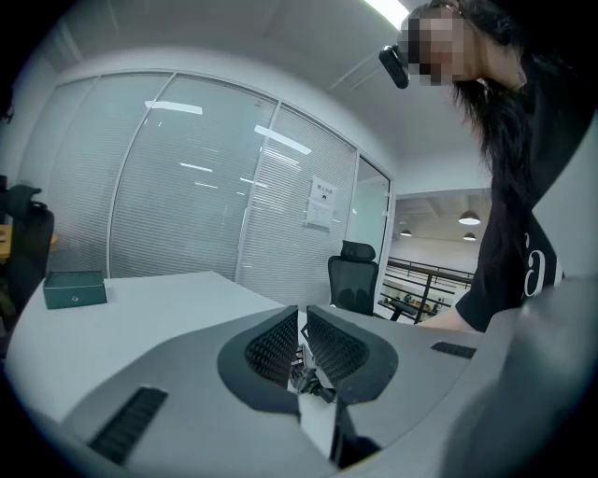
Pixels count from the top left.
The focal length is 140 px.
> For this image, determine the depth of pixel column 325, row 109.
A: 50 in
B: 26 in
A
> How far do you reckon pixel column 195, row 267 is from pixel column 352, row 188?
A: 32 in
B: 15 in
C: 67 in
C
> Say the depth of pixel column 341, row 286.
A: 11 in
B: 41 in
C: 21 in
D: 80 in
B
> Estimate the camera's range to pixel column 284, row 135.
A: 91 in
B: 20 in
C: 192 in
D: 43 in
D
